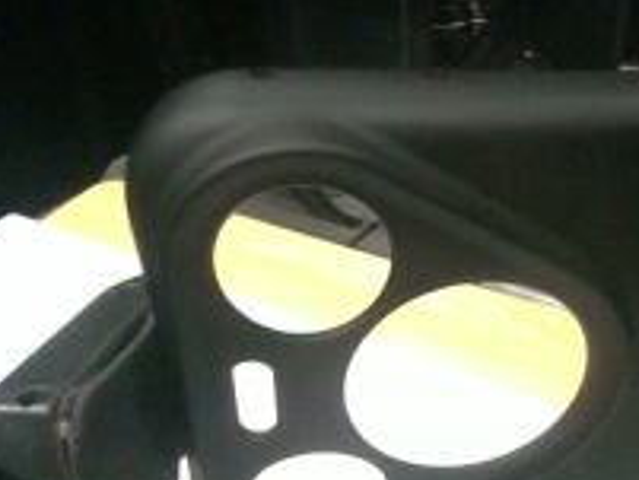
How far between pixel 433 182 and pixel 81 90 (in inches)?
58.47

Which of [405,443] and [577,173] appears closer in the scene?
[577,173]

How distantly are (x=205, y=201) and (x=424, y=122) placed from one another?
23 mm

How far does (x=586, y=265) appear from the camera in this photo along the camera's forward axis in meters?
0.07

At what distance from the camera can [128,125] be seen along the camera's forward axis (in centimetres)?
157.7

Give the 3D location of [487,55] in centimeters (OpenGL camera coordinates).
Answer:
(47.1, 51.2, -189.8)

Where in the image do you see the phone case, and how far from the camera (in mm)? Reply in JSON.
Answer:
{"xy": [491, 367], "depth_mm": 419}

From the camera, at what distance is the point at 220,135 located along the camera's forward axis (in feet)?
0.23

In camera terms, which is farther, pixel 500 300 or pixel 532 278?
pixel 500 300

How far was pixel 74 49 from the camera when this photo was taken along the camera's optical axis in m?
1.41

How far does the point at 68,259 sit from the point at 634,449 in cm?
51.1

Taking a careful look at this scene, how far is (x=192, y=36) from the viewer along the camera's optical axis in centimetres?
151.4

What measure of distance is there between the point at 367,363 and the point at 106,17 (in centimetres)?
123.9

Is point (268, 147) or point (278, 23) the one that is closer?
point (268, 147)

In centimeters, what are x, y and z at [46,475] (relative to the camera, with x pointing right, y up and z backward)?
(-2.6, -2.3, -6.9)

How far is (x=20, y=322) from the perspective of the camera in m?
0.49

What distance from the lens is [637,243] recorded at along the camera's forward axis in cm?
7.1

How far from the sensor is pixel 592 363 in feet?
0.25
